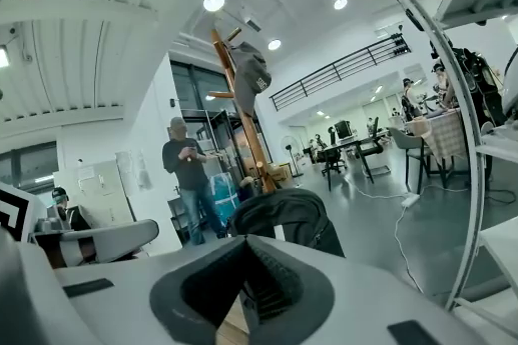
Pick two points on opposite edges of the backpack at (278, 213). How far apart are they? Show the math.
True size ≈ 22.7 cm
Edges: (238, 206), (332, 224)
Size in the image = √((332 - 238)² + (224 - 206)²) = 96 px
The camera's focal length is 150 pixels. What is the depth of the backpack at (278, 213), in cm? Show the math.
Distance = focal length × true size / size in the image = 150 × 22.7 / 96 = 35.5 cm
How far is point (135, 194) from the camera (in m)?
1.933
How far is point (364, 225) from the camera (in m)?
1.208
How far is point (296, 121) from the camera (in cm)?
657.6
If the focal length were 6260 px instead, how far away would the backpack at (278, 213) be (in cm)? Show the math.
Distance = focal length × true size / size in the image = 6260 × 22.7 / 96 = 1480.2 cm
